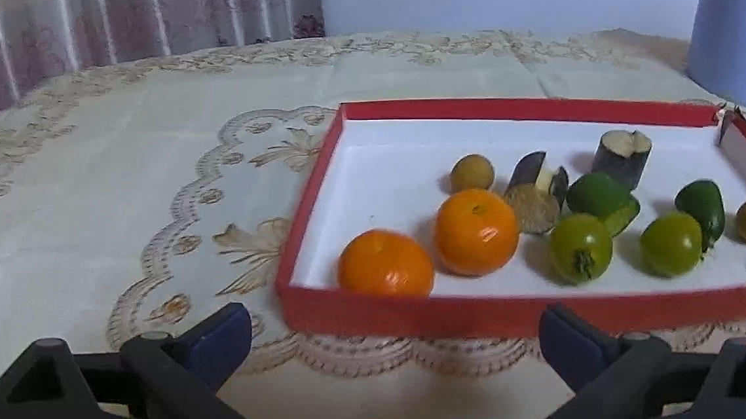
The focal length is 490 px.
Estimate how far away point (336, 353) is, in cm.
20.8
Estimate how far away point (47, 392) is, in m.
0.073
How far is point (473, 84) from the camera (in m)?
0.456
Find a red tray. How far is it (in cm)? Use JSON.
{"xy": [389, 155], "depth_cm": 34.4}
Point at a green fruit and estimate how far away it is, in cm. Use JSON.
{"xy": [578, 243], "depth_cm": 21.8}
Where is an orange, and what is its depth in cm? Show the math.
Position in the image: (476, 228)
Endpoints: (476, 188), (476, 275)
Size in pixels = 275 − 188 = 87 px
Physical size ≈ 4.3 cm
Depth = focal length × physical size / size in pixels = 490 × 4.3 / 87 = 24.2 cm
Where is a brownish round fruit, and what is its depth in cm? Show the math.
Position in the image: (473, 173)
Endpoints: (450, 175), (493, 169)
Size in pixels = √((493 − 450)² + (175 − 169)²) = 43 px
Physical size ≈ 2.6 cm
Depth = focal length × physical size / size in pixels = 490 × 2.6 / 43 = 29.6 cm
